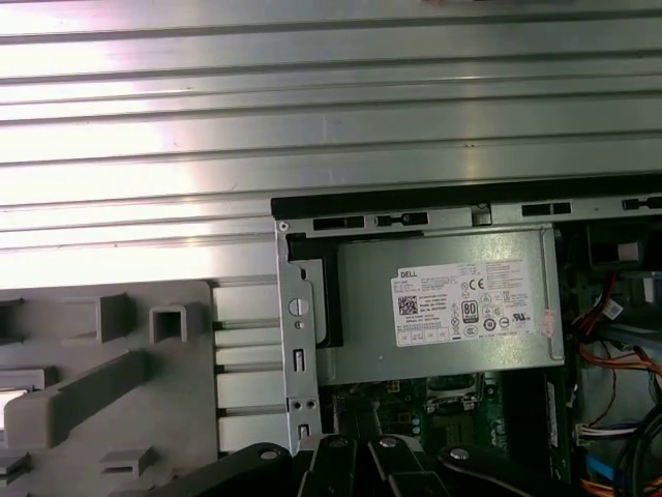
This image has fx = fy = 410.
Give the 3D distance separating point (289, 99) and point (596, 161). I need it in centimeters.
30.0 cm
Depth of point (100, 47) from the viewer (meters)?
0.382 m
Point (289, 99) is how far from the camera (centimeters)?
38.5 cm
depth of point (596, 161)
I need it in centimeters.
39.0 cm
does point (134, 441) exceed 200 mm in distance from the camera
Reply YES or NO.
YES
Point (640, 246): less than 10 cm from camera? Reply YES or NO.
NO
